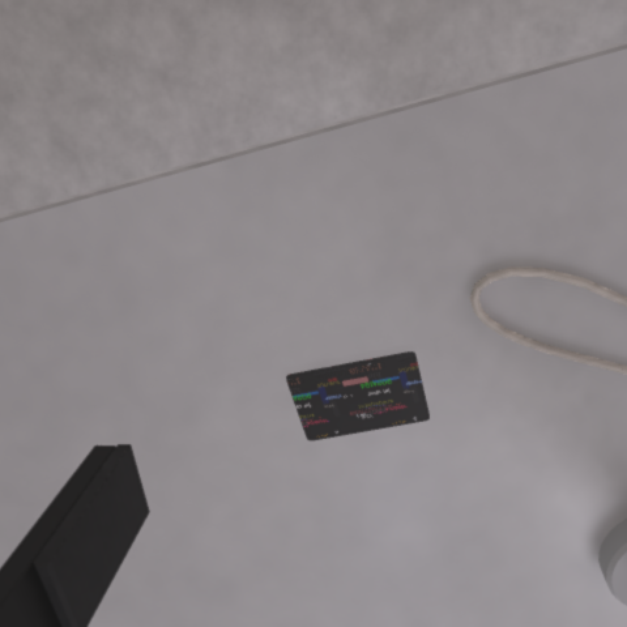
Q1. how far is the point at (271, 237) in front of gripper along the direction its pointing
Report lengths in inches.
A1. About 8.7in.

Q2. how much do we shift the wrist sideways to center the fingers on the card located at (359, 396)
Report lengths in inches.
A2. Looks like 1.1in to the left.

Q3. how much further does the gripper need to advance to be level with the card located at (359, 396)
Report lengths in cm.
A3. 21.6cm or so.

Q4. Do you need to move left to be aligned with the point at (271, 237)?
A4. yes

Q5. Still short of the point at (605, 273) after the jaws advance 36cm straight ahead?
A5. no

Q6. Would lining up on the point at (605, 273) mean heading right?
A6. yes

